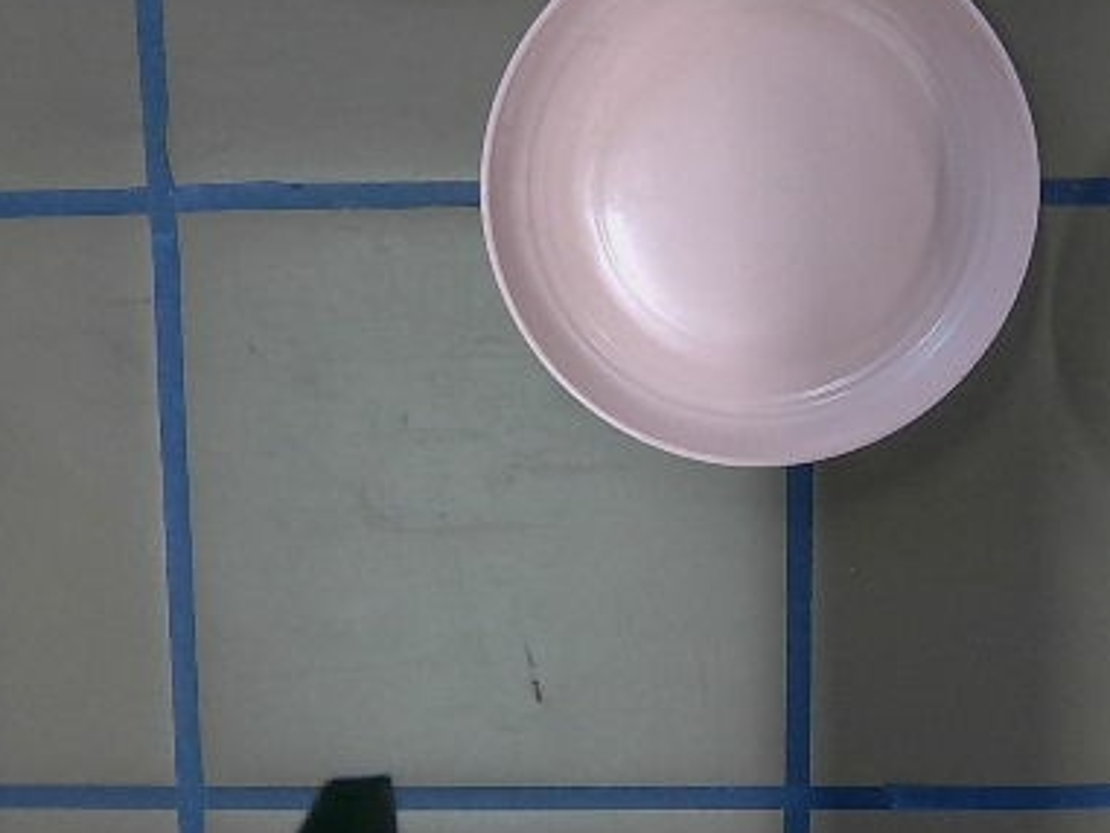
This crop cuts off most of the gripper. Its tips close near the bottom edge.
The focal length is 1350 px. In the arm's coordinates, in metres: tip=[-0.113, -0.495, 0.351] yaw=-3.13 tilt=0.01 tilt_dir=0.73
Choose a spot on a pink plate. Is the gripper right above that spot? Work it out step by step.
Pink plate: pixel (761, 152)
Going straight down, the gripper lands at: (738, 358)
Gap right in the image ≈ 0.009 m
Gap up in the image ≈ 0.078 m
Image right, in the arm's axes = (cos(yaw), sin(yaw)) = (cos(-3.13), sin(-3.13)) = (-1.000, -0.012)
Image up, in the arm's axes = (-sin(yaw), cos(yaw)) = (0.012, -1.000)
Move = gap right × image right + gap up × image up = 0.009 × (-1.000, -0.012) + 0.078 × (0.012, -1.000) = (-0.008, -0.078) m
New position = tip + move = (-0.113, -0.495) + (-0.008, -0.078) = (-0.121, -0.573) m
Distance to move = √((-0.008)² + (-0.078)²) = 0.078 m
Lined up (within 0.02 m)? 0.078 ≥ 0.02, so no
